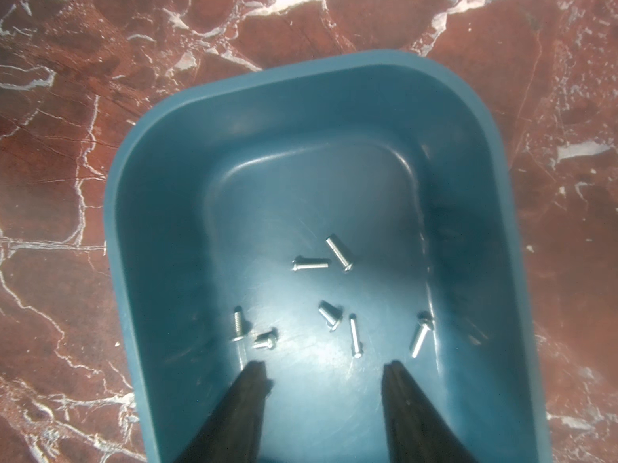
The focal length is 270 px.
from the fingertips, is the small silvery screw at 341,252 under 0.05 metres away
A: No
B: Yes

A

